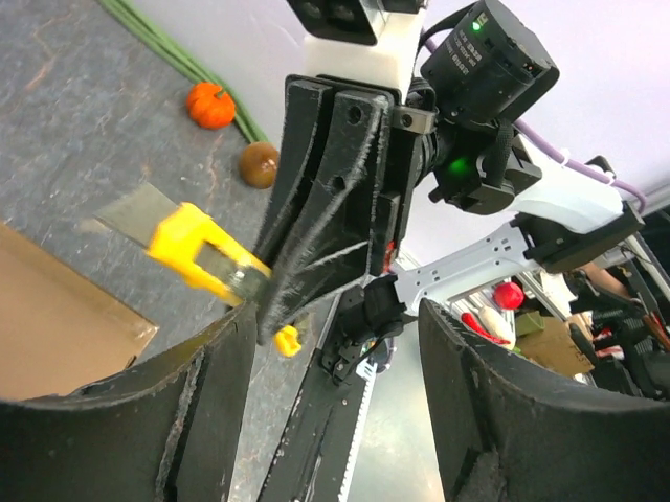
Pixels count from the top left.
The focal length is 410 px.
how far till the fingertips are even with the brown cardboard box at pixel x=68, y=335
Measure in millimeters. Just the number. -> 118
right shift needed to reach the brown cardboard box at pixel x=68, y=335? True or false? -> false
